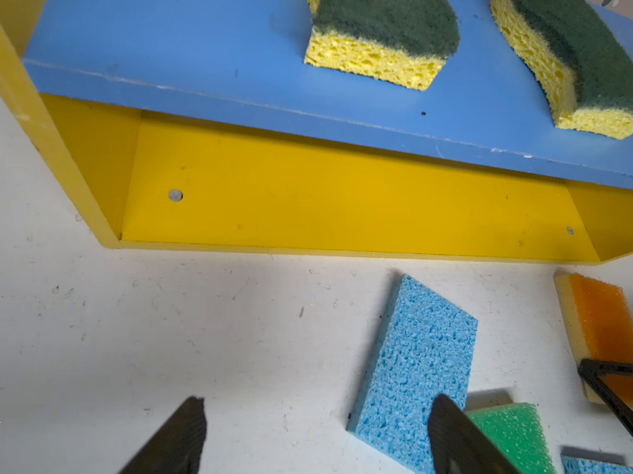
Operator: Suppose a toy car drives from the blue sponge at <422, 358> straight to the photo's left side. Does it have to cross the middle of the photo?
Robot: yes
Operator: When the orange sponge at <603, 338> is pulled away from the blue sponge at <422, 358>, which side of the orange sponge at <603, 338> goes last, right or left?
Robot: left
